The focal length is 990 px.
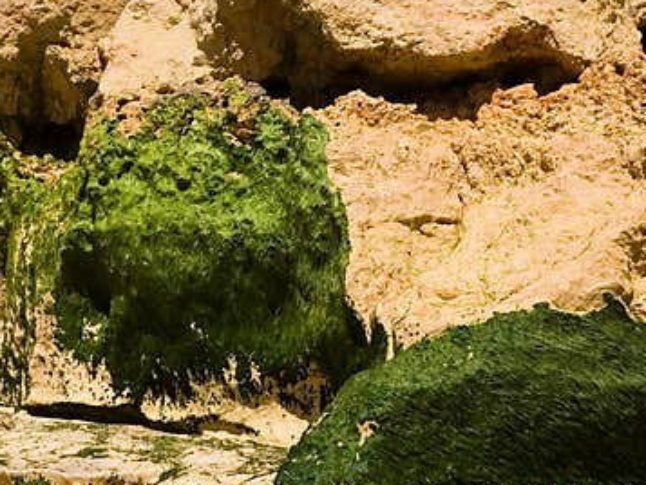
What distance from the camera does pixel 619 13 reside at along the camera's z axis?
3.41 metres

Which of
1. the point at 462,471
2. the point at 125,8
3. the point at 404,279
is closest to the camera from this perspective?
the point at 462,471

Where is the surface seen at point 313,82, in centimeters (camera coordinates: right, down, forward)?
(-4, -59, 377)

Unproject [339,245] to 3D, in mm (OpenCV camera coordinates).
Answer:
(51, 14, 3397)

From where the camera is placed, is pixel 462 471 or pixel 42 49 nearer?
pixel 462 471

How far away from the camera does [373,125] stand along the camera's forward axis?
3.59 meters

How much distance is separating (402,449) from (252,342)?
1.00m

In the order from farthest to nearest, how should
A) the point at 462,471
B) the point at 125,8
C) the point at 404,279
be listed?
the point at 125,8 → the point at 404,279 → the point at 462,471

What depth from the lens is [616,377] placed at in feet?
8.81

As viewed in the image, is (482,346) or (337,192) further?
(337,192)

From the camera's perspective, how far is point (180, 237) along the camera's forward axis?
3522 mm

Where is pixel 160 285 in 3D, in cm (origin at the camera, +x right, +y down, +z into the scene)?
(-59, 15, 353)

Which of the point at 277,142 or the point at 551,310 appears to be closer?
the point at 551,310

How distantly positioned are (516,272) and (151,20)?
2084mm

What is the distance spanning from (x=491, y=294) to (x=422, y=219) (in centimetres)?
50

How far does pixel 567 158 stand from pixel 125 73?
1826 millimetres

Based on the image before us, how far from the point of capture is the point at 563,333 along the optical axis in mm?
2801

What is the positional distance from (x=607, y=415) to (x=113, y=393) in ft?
6.14

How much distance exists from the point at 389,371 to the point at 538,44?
4.28 feet

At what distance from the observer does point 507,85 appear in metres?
3.55

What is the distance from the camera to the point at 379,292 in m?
3.26

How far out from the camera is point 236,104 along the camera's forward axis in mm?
3789

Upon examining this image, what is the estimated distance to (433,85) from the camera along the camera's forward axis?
3649mm
